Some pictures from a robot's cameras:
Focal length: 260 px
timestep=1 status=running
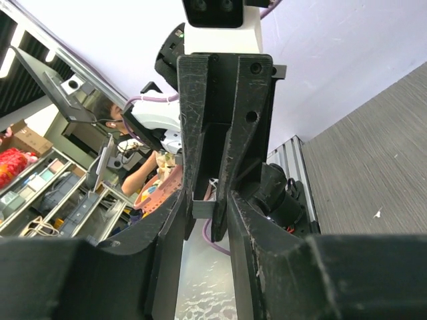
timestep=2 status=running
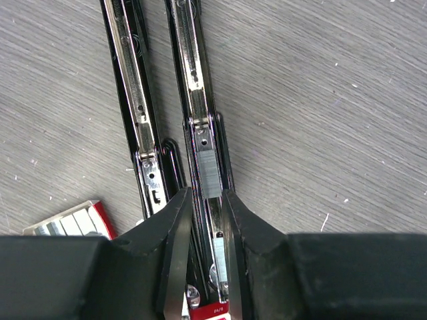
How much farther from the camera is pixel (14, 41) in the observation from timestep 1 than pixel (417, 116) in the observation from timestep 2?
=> 106.0 inches
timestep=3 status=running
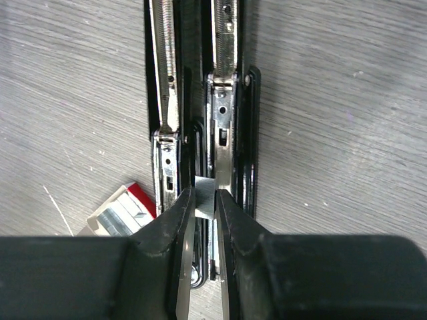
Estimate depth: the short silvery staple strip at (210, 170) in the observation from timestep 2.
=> 7.2 inches
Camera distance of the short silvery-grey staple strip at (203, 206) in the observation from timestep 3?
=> 5.6 inches
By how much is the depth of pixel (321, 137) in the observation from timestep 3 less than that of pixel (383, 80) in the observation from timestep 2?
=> 1.6 inches
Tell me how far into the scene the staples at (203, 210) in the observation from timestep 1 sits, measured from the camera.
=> 6.1 inches
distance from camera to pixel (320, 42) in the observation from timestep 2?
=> 7.7 inches
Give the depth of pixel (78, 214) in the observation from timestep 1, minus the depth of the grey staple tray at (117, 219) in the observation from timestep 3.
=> 138.6 inches
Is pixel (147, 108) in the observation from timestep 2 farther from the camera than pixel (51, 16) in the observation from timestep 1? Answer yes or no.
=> No
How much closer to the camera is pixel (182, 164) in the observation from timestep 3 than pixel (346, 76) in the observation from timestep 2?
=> 1.1 inches
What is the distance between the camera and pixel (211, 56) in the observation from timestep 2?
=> 8.0 inches
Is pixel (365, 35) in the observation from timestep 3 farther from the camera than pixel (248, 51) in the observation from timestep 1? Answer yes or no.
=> No
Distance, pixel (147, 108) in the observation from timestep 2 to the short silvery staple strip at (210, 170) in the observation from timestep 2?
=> 2.5 inches
